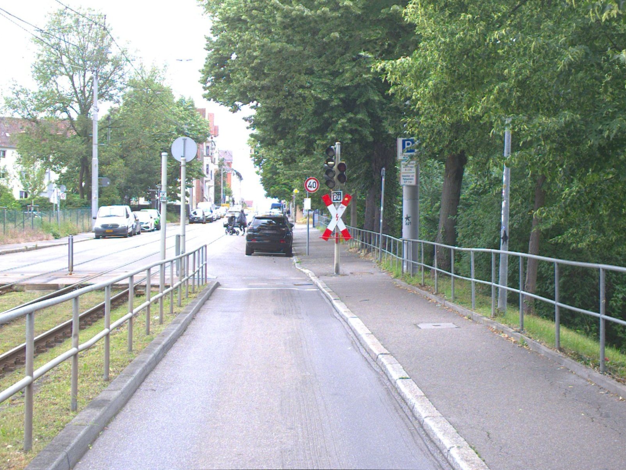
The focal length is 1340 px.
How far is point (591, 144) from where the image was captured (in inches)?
509

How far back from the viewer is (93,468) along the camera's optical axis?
8.23 m

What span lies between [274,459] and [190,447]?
763 millimetres

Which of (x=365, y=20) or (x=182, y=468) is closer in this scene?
(x=182, y=468)

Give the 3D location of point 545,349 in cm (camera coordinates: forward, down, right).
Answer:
(1465, 124, 253)

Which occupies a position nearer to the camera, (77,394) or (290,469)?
(290,469)

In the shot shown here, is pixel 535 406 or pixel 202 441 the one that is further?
pixel 535 406

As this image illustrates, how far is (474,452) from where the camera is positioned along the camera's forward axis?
344 inches

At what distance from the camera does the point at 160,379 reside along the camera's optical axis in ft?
42.4

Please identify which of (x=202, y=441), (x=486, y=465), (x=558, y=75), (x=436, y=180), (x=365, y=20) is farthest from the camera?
(x=436, y=180)

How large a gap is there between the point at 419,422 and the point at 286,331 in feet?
26.9

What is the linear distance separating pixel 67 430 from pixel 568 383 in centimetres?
496

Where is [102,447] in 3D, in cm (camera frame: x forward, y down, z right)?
(902, 142, -142)

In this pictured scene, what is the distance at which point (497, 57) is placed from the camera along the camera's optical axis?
1390cm

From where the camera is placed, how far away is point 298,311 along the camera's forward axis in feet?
73.5

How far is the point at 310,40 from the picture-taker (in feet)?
85.9

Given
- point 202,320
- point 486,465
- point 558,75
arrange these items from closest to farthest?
point 486,465 → point 558,75 → point 202,320

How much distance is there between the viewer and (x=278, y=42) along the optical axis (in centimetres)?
2762

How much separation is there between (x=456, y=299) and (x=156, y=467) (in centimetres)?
1434

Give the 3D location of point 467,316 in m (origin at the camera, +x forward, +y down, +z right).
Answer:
(20.00, 1.21, 2.30)

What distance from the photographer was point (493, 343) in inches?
625

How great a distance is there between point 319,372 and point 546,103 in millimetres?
3548

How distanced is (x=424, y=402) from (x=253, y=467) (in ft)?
9.58
